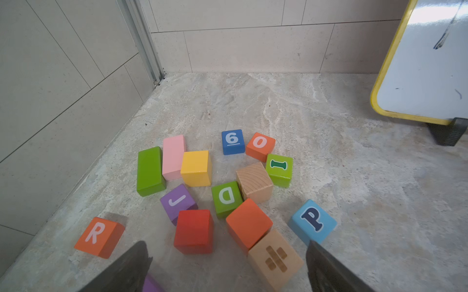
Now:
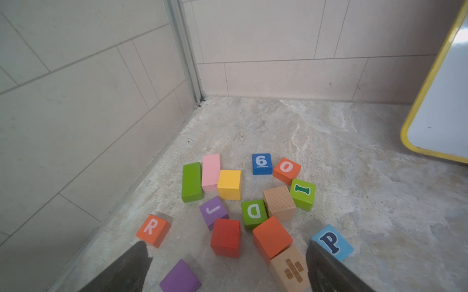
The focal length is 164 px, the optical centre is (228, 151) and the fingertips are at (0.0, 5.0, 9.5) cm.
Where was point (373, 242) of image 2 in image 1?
[352, 211]
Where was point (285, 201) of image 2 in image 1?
[261, 179]
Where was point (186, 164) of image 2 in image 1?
[143, 150]
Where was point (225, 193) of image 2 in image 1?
[191, 179]
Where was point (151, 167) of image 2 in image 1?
[99, 159]
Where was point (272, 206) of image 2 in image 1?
[247, 188]
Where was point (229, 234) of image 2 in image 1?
[198, 227]
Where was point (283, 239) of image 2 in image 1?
[261, 223]
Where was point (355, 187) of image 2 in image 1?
[330, 156]
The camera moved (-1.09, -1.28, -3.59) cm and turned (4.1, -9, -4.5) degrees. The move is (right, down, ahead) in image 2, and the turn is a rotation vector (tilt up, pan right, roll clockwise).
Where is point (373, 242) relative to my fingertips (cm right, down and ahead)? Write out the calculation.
In image 1: (352, 211)
Lens distortion: small
Without the rotation = (352, 211) rotated by (-4.1, 9, 4.5) degrees = (397, 248)
Shift in x = 397 - 373 = 24 px
Pixels from centre = 397 - 228 = 169 px
Depth = (focal length × move right - pixels from centre × move ahead) / shift = (164 × (-1.09) - 169 × (-3.59)) / 24 = (-178.76 - (-606.71)) / 24 = 427.95 / 24 = 17.8 cm
Right of the camera ≈ 15.8 cm
Down from the camera ≈ 9.2 cm
Offset = (right, down, depth) - fingertips = (15.8, 9.2, 17.8) - (0.0, 5.0, 9.5) = (15.8, 4.2, 8.3) cm
Between the fingers? no
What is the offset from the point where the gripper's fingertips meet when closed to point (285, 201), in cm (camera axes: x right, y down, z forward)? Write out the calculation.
In image 1: (261, 179)
Lens distortion: small
Without the rotation = (261, 179) rotated by (-4.1, 9, 4.5) degrees = (287, 197)
Shift in y = 197 - 201 = -4 px, too small to triangulate
Depth by eye ≈ 18.9 cm
Right of the camera ≈ 6.6 cm
Down from the camera ≈ 5.4 cm
Offset = (right, down, depth) - fingertips = (6.6, 5.4, 18.9) - (0.0, 5.0, 9.5) = (6.6, 0.4, 9.4) cm
Between the fingers? no
